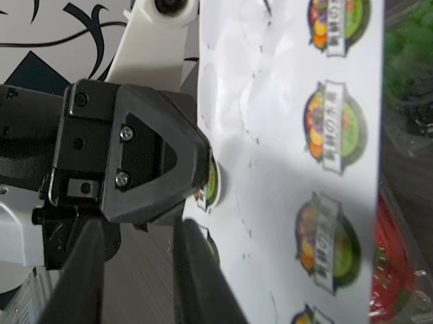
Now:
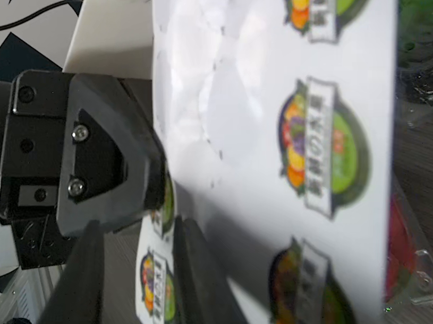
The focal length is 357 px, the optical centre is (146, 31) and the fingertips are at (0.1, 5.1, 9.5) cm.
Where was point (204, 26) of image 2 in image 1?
[246, 45]
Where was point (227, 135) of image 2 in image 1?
[262, 126]
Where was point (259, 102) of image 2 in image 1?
[288, 100]
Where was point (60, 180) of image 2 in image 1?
[106, 174]
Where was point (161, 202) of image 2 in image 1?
[205, 181]
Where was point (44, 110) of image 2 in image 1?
[94, 113]
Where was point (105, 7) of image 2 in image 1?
[146, 30]
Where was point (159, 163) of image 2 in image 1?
[205, 150]
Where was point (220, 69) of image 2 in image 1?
[258, 77]
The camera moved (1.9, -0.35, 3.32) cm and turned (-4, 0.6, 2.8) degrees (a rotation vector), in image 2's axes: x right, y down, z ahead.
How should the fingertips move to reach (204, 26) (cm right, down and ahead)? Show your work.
Match in image 1: (246, 45)
Lens distortion: small
Corrected for the turn = (246, 45) rotated by (4, -0.6, -2.8) degrees = (242, 15)
Parallax in x = 242 - 204 = 38 px
Pixels from centre = 242 - 146 = 96 px
Depth = (focal length * move right - pixels from centre * move ahead) / parallax = (357 * 1.9 - 96 * 3.32) / 38 = (678.3 - 318.72) / 38 = 359.58 / 38 = 9.5 cm
Right of the camera = (x - centre x) * depth / focal length = (204 - 146) * 9.5 / 357 = 1.5 cm
Down from the camera = (y - centre y) * depth / focal length = (26 - 31) * 9.5 / 357 = -0.1 cm
From the fingertips = (right, down, depth) - fingertips = (1.5, -0.1, 9.5) - (0.1, 5.1, 9.5) = (1.4, -5.2, 0.0) cm
Between the fingers? no
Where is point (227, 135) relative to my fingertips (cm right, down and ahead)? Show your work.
Match in image 1: (262, 126)
Lens distortion: small
Corrected for the turn = (262, 126) rotated by (4, -0.6, -2.8) degrees = (260, 94)
Parallax in y = 94 - 135 = -41 px
Pixels from centre = 94 - 31 = 63 px
Depth = (focal length * move down - pixels from centre * move ahead) / parallax = (357 * (-0.35) - 63 * 3.32) / (-41) = (-124.95 - 209.16) / (-41) = -334.11 / (-41) = 8.1 cm
Right of the camera: about 1.8 cm
Down from the camera: about 2.2 cm
From the fingertips = (right, down, depth) - fingertips = (1.8, 2.2, 8.1) - (0.1, 5.1, 9.5) = (1.7, -2.9, -1.4) cm
Between the fingers? no
